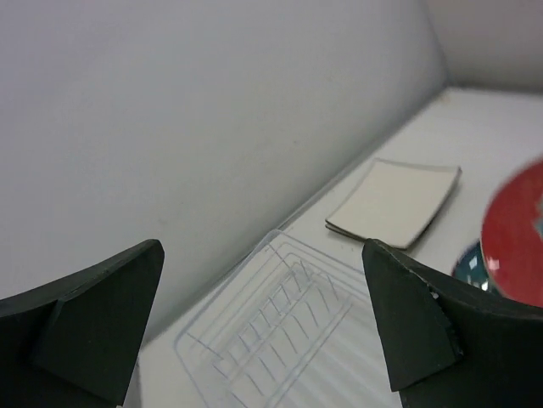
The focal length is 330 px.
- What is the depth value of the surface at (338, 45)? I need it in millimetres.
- Somewhere near 809 millimetres.
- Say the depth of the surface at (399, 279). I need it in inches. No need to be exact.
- 4 inches, roughly.
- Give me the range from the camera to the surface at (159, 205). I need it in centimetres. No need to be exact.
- I'd estimate 79 centimetres.
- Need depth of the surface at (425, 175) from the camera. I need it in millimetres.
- The camera is 675 millimetres from the surface at (425, 175).
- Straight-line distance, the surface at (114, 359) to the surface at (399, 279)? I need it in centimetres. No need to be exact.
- Estimated: 9 centimetres.
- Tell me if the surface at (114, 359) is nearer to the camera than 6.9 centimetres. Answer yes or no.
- No.
